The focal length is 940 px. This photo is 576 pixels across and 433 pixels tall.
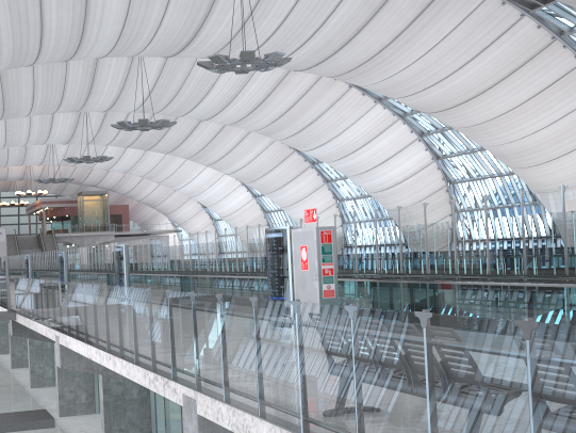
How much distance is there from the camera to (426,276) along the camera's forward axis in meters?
17.2

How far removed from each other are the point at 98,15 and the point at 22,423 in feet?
84.6

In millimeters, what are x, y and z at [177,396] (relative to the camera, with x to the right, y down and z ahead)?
(-1282, 2080, 10821)

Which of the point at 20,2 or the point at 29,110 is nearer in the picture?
the point at 20,2

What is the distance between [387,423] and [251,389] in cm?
254

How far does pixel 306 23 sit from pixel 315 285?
107ft

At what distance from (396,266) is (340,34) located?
30293 millimetres

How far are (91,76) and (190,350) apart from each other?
170 ft

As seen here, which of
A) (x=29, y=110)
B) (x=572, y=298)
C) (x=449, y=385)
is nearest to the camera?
(x=449, y=385)

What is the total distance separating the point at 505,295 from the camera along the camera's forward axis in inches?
509

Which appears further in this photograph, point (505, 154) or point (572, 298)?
point (505, 154)

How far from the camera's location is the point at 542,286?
12.2m

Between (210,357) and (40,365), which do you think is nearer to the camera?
(210,357)

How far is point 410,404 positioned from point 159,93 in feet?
194

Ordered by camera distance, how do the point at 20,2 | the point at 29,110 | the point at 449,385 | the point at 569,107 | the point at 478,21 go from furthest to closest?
the point at 29,110, the point at 569,107, the point at 478,21, the point at 20,2, the point at 449,385

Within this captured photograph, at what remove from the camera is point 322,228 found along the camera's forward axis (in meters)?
15.5

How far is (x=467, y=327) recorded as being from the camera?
5192mm

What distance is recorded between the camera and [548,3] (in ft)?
148

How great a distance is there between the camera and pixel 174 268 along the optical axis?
34073mm

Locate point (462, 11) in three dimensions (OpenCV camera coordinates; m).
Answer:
(8.31, -9.80, 46.51)

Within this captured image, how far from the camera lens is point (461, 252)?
656 inches

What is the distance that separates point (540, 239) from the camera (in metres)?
14.7

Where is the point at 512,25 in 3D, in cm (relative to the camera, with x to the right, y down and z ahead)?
(1085, -926, 4733)
